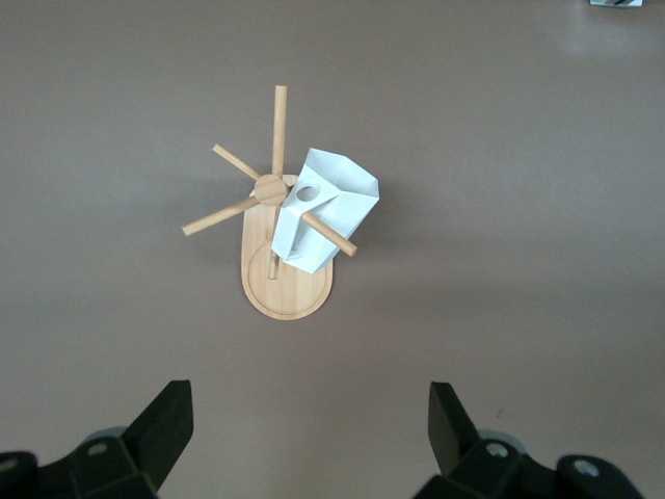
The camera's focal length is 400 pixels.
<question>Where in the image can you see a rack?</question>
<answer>column 288, row 295</answer>
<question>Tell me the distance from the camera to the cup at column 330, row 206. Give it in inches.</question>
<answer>14.3in</answer>
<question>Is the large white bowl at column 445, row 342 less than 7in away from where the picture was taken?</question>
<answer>not in this picture</answer>
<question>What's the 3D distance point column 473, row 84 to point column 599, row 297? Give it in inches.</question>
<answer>15.9in</answer>
